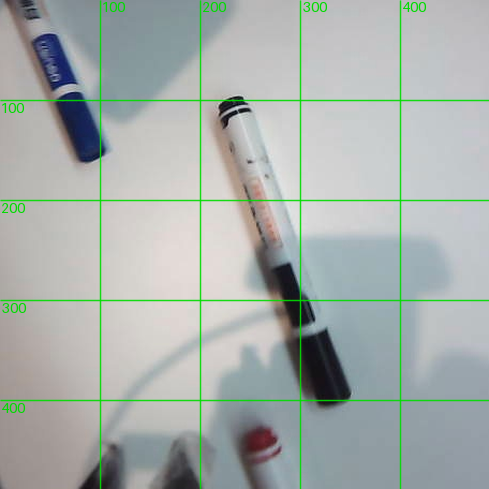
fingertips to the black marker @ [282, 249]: 5.8 in
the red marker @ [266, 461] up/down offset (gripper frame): 4.4 in down
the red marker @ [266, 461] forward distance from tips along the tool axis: 3.1 in
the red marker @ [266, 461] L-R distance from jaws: 1.6 in to the right
